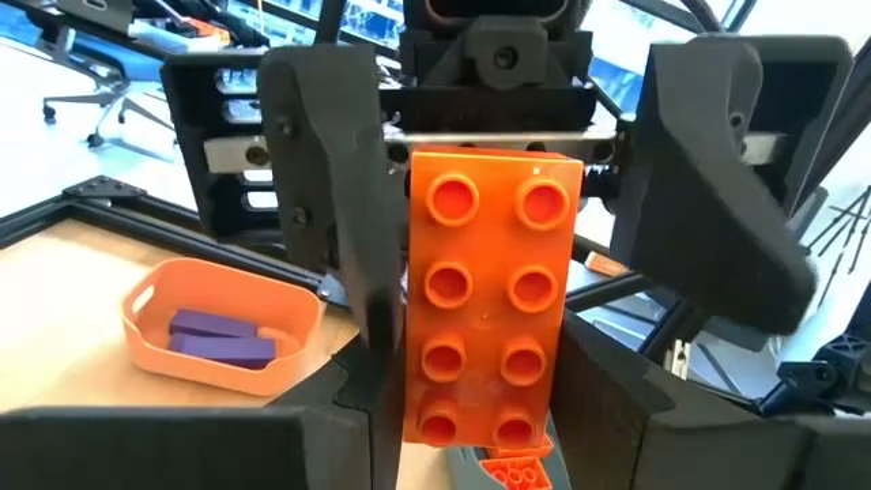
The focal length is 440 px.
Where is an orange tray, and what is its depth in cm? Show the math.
Location: (226, 327)
Endpoints: (204, 381), (232, 268)
Apparent size = √((232 − 204)² + (381 − 268)²) = 116 px
True size ≈ 11.3 cm
Distance from the camera = focal length × true size / apparent size = 440 × 11.3 / 116 = 42.9 cm
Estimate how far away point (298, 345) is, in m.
0.45
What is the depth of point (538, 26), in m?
0.14
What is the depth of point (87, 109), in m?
2.65
